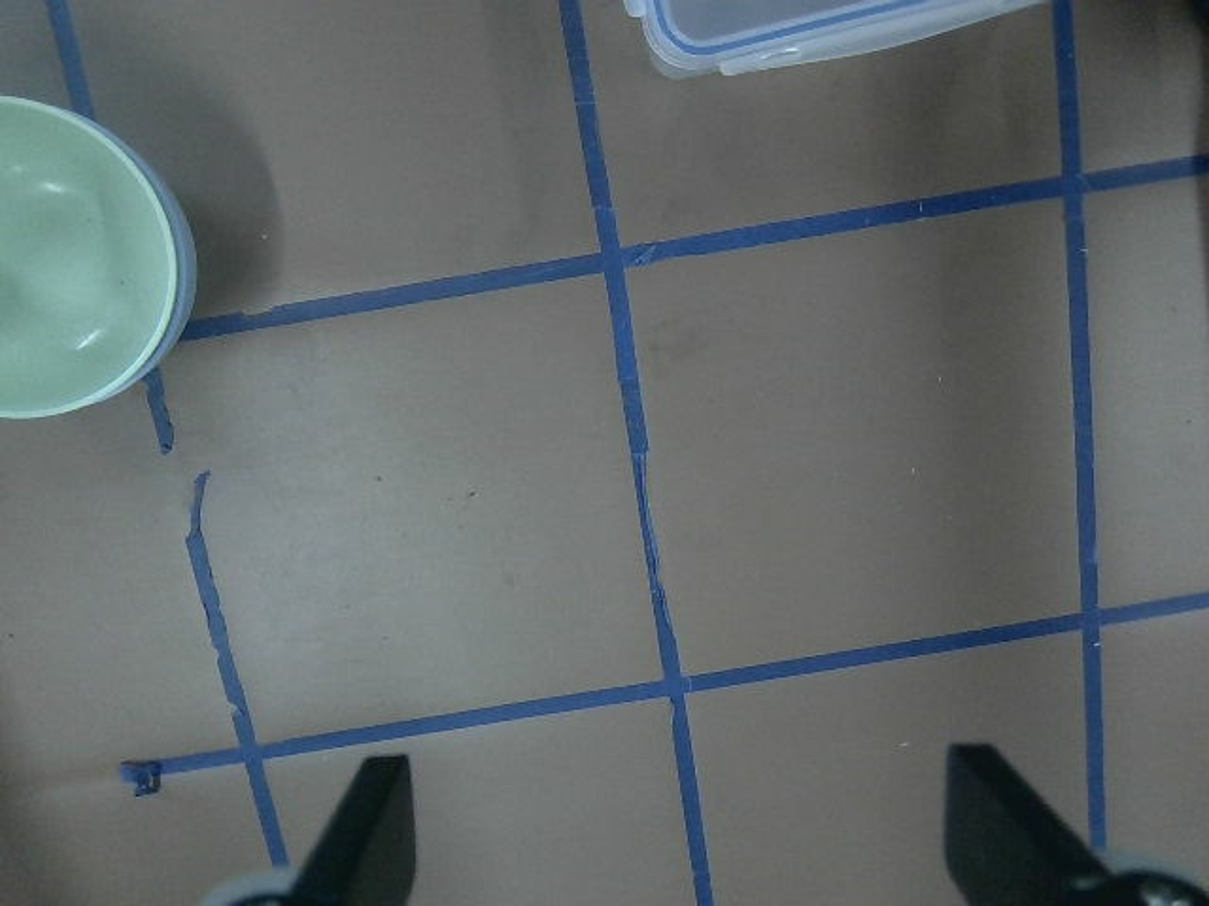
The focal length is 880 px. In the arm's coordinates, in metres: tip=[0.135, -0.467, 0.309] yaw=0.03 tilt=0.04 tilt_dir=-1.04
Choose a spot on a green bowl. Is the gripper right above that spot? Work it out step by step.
Green bowl: pixel (89, 250)
Where the gripper would land: (621, 475)
Gap right in the picture ≈ -0.261 m
Gap up in the picture ≈ 0.125 m
Picture right, in the arm's axes = (cos(yaw), sin(yaw)) = (cos(0.03), sin(0.03)) = (1.000, 0.030)
Picture up, in the arm's axes = (-sin(yaw), cos(yaw)) = (-0.030, 1.000)
Move = gap right × picture right + gap up × picture up = -0.261 × (1.000, 0.030) + 0.125 × (-0.030, 1.000) = (-0.265, 0.117) m
Target = tip + move = (0.135, -0.467) + (-0.265, 0.117) = (-0.130, -0.350) m
Length of the move = √((-0.265)² + 0.117²) = 0.290 m
Lined up (within 0.02 m)? 0.290 ≥ 0.02, so no
